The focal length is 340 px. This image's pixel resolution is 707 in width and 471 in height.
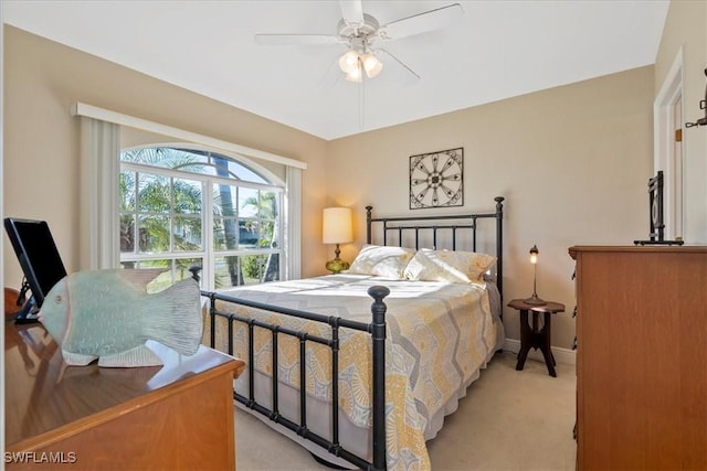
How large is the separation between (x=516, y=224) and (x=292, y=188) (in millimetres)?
2461

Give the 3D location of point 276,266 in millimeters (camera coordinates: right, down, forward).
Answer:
(-914, 368, 4047)

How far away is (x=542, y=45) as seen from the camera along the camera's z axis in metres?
2.56

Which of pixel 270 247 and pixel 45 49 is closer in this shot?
pixel 45 49

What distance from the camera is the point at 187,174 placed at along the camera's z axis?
3123 millimetres

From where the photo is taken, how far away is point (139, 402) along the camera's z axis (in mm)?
591

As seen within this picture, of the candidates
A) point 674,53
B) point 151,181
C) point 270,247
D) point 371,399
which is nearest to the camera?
point 371,399

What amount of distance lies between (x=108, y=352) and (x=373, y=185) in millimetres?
3666

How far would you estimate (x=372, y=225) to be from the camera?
4.21 m

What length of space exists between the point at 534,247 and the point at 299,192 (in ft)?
8.55

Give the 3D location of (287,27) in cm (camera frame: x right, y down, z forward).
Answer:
(-46, -146, 237)

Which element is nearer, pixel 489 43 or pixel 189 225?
pixel 489 43

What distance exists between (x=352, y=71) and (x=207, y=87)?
4.95 ft

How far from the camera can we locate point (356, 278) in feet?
10.8

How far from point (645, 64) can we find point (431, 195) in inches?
79.0

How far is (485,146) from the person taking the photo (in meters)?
3.39

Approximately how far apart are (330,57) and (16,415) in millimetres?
2873

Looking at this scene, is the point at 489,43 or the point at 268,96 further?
the point at 268,96

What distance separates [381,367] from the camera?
1.39 metres

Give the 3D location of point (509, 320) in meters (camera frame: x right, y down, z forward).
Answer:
(1.49, 0.81, 3.24)

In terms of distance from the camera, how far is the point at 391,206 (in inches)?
159

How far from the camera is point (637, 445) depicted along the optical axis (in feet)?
3.89

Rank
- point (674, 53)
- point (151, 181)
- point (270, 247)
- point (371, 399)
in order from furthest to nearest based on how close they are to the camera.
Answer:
point (270, 247) > point (151, 181) > point (674, 53) > point (371, 399)
